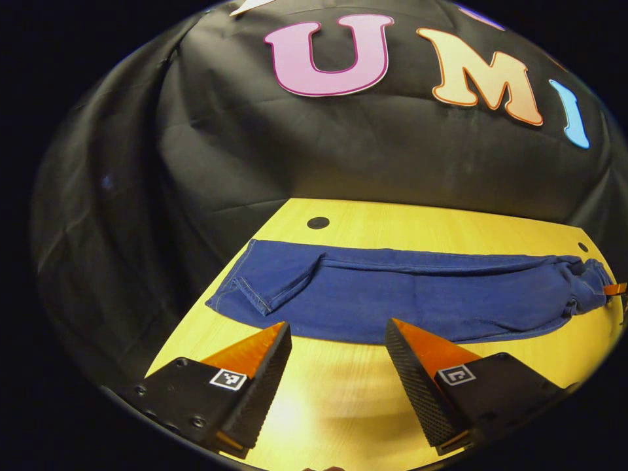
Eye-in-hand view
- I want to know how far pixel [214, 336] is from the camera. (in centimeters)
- Approx. 26.8 cm.
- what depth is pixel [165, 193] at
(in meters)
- Approx. 0.548 m.
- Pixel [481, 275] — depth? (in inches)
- Approx. 10.8 in.
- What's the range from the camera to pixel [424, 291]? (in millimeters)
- Approx. 281 mm.
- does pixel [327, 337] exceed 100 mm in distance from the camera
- Yes.
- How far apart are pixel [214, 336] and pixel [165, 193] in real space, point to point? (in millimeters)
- Approx. 546 mm.
